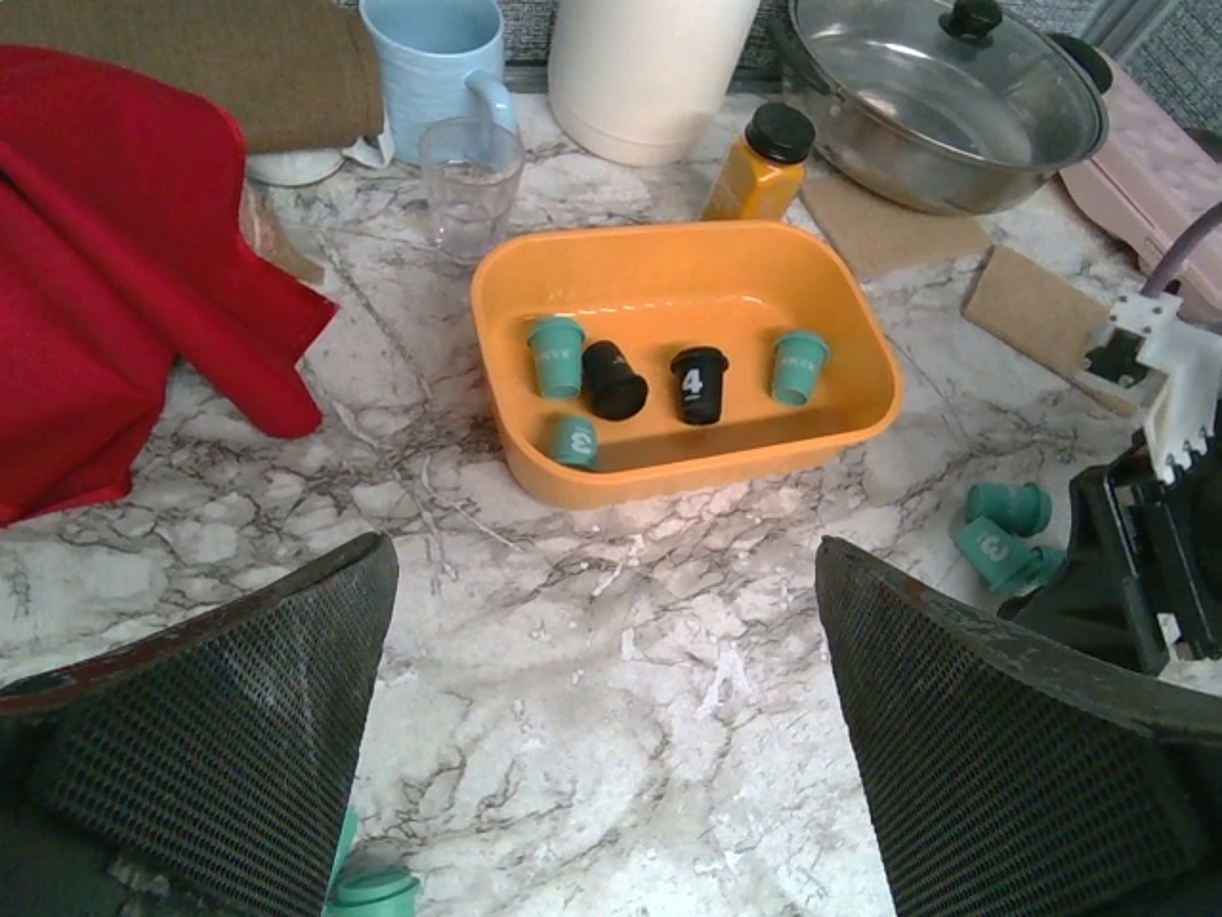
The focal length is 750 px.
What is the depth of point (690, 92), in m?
0.522
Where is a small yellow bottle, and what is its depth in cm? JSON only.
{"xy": [760, 176], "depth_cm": 47.8}
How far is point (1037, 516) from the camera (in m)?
0.467
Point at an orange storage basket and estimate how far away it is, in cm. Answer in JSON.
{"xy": [659, 291], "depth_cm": 50.1}
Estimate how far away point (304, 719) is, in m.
0.108
